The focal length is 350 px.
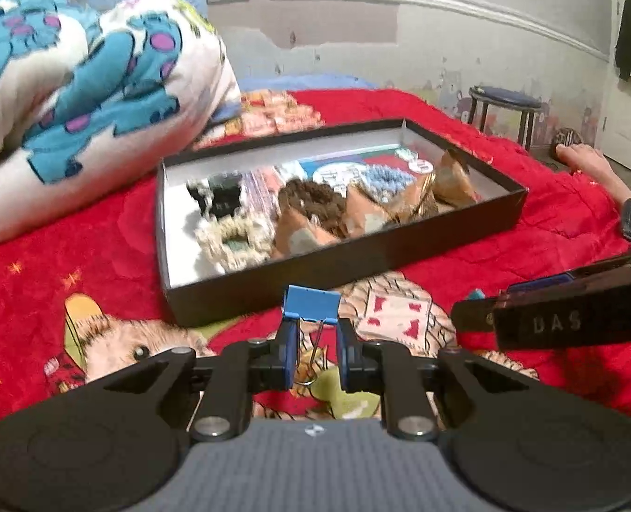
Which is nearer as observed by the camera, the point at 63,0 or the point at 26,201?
the point at 26,201

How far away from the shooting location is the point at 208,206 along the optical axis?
276 mm

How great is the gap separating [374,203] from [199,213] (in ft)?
0.571

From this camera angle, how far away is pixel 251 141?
0.379 m

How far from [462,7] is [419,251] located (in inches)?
59.05

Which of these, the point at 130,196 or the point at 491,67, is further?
the point at 491,67

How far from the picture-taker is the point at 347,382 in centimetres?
9.8

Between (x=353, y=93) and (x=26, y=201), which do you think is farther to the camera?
(x=353, y=93)

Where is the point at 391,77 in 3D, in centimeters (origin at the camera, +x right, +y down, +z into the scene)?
(30.5, -71.3, 124.0)

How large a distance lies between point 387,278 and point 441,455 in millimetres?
206

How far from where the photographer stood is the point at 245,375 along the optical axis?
83mm

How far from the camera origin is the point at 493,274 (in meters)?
0.253

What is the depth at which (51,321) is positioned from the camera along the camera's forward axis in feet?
0.696

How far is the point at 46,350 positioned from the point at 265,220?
0.216 m

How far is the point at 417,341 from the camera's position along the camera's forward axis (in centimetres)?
20.9

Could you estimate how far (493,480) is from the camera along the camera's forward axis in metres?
0.042

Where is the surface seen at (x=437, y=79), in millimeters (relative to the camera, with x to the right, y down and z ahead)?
(531, -763, 1310)

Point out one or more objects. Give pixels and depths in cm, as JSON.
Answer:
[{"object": "dark blue binder clip", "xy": [312, 307], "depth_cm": 15.7}, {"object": "patterned pillow", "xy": [62, 99], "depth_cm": 30.4}]
